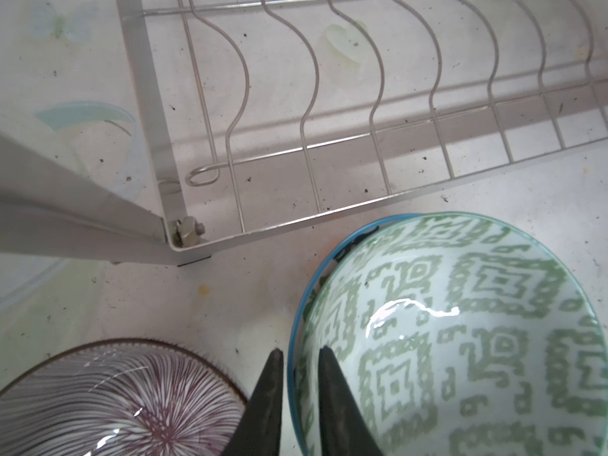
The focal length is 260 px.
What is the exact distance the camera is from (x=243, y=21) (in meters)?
0.18

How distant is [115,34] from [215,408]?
22.5 cm

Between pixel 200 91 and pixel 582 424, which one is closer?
pixel 582 424

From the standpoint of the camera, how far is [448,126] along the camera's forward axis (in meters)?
0.19

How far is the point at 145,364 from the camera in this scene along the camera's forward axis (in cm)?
12.4

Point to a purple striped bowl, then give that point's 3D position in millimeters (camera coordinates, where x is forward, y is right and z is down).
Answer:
(112, 398), at (125, -92, 76)

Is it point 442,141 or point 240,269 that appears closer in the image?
point 240,269

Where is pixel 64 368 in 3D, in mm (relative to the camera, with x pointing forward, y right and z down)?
(95, -88, 48)

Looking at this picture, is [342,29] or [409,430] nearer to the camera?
[409,430]

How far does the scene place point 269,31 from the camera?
0.589 ft

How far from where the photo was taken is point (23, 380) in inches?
3.48

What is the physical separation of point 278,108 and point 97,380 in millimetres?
169

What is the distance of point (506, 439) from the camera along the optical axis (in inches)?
4.67

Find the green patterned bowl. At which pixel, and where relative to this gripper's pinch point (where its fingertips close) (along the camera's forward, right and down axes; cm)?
(460, 335), offset (4.3, 8.5, 0.5)

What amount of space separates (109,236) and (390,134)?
175 mm

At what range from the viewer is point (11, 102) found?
15.3 cm

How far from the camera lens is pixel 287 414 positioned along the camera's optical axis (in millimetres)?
148

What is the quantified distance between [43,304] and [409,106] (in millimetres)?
259

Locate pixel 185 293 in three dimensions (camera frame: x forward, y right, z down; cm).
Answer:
(15.2, -7.0, 3.6)
